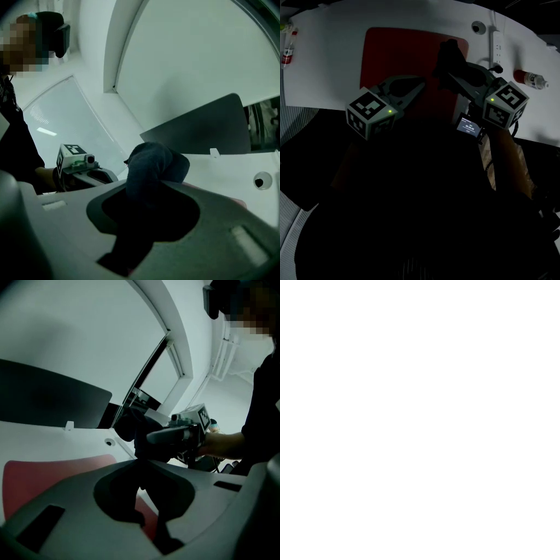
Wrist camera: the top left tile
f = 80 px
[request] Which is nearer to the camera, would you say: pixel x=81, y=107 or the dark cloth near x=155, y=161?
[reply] the dark cloth near x=155, y=161
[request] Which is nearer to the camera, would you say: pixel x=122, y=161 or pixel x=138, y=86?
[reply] pixel x=138, y=86
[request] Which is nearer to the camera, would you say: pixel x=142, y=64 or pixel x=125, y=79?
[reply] pixel x=142, y=64
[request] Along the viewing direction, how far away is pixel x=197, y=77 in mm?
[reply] about 301 mm
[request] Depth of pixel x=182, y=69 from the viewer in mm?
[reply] about 326 mm
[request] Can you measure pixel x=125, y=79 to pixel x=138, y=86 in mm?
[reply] about 212 mm
